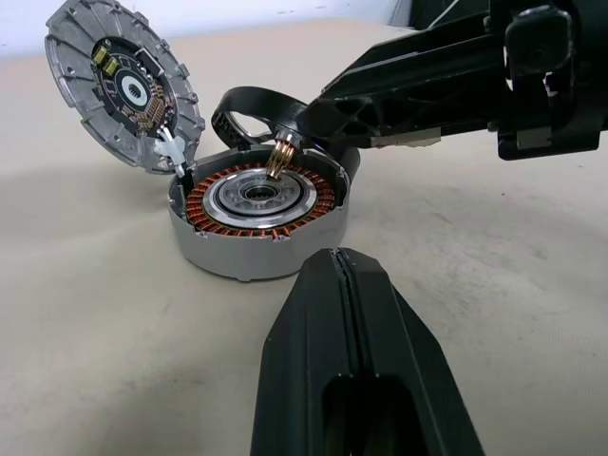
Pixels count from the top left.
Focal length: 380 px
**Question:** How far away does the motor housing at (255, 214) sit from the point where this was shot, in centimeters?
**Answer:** ~18.3 cm.

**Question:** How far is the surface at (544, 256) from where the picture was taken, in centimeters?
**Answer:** ~19.1 cm.

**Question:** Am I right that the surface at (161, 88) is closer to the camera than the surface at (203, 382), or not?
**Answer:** Nope.

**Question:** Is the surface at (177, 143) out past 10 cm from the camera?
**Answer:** Yep.

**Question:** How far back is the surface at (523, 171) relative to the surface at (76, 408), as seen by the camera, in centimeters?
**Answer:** ~13.5 cm.

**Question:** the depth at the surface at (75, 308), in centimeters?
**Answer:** ~16.2 cm.

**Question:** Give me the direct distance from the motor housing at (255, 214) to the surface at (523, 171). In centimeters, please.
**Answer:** ~19.8 cm.

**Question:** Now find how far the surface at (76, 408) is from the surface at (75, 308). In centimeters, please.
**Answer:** ~5.0 cm.

